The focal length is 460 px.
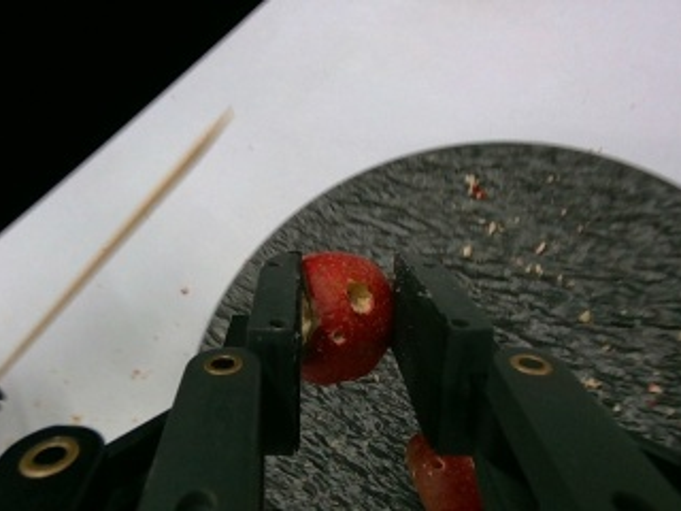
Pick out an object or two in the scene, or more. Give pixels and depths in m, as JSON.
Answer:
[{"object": "black plate", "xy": [605, 297], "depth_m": 0.165}]

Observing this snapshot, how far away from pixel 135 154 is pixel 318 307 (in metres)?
0.379

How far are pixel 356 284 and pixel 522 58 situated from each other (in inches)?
9.33

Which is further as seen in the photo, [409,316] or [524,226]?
[524,226]

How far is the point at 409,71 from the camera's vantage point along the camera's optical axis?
31.2cm

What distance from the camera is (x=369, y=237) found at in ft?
0.723

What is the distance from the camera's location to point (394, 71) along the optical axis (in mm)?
319

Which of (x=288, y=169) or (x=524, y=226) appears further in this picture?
(x=288, y=169)

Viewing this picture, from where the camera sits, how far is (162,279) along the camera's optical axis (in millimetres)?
287

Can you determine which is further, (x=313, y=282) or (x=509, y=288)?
(x=509, y=288)

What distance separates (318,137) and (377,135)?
0.044 m

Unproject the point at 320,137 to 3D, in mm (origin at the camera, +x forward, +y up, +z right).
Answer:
(309, 79, -14)

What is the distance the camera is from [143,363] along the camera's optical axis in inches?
9.92

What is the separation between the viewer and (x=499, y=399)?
0.215ft

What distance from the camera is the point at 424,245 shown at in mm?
209

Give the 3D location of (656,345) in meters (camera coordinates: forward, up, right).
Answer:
(0.150, -0.028, 0.098)

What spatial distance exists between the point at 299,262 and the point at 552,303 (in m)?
0.112

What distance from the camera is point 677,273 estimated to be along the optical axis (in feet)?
0.510
